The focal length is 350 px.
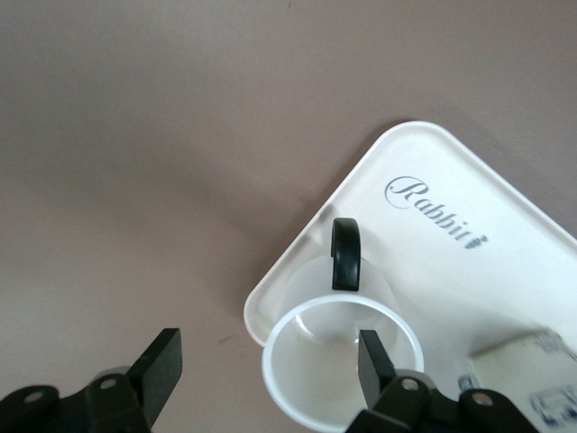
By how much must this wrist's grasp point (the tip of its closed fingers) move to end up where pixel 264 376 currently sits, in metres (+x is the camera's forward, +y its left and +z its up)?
(0.045, 0.006, -0.032)

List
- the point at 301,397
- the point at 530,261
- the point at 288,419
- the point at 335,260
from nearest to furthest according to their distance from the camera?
1. the point at 335,260
2. the point at 301,397
3. the point at 530,261
4. the point at 288,419

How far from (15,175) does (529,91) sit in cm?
39.6

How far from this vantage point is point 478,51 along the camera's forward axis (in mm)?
233

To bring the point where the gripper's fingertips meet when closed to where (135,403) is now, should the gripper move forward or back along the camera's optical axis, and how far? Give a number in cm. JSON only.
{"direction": "back", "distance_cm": 7.0}

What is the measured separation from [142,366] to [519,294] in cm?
26.9

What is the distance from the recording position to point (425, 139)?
243 millimetres

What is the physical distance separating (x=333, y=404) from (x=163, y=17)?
0.961 feet

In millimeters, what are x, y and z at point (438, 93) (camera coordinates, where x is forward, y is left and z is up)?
(242, -102, 88)

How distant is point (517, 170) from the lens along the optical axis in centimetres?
24.9

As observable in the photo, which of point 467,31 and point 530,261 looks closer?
point 467,31

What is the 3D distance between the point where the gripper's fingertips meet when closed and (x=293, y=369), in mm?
85

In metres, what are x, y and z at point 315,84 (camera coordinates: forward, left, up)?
(0.248, -0.017, 0.097)

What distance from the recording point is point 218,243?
0.28 meters

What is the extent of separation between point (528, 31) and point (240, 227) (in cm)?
24.1

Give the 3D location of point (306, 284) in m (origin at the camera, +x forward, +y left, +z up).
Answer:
(0.217, -0.009, -0.040)

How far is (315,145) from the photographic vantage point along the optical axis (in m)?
0.26

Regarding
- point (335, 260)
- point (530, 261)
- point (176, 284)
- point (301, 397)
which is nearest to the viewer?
point (335, 260)

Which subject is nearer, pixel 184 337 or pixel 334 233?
pixel 334 233

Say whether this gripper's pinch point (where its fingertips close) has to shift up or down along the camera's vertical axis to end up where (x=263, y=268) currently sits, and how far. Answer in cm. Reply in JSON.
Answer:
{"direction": "up", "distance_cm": 2.3}

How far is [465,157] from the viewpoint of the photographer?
24.4cm

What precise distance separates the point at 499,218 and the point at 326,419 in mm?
184

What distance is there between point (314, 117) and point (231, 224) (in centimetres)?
10.4

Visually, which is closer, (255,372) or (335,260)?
(335,260)

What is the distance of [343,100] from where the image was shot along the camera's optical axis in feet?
0.82

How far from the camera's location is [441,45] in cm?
23.4

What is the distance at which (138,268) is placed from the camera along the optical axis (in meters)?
0.29
